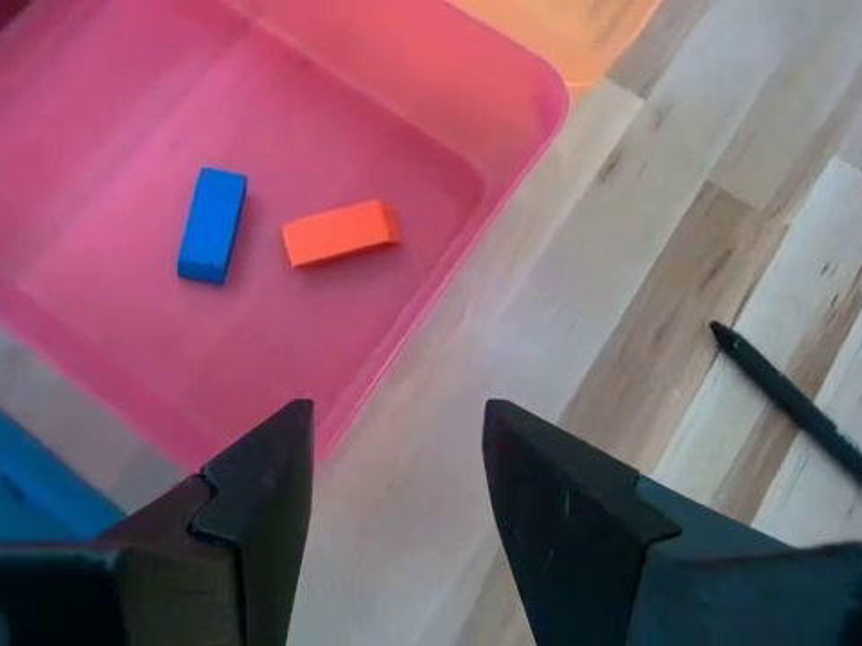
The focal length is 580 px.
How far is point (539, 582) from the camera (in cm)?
8.3
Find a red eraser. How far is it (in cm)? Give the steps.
Pixel: (338, 230)
Edge pixels: (286, 247), (395, 219)
Size in pixels = sqrt((395 - 286)^2 + (247 - 219)^2) = 113 px
True size ≈ 4.9 cm
Distance from the camera = focal length * true size / size in pixels = 580 * 4.9 / 113 = 25.2 cm
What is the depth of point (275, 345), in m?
0.25
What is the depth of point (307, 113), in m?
0.27
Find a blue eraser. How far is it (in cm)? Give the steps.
Pixel: (211, 223)
Edge pixels: (199, 280), (223, 172)
Size in pixels = sqrt((223 - 199)^2 + (280 - 172)^2) = 111 px
True size ≈ 4.9 cm
Distance from the camera = focal length * true size / size in pixels = 580 * 4.9 / 111 = 25.6 cm
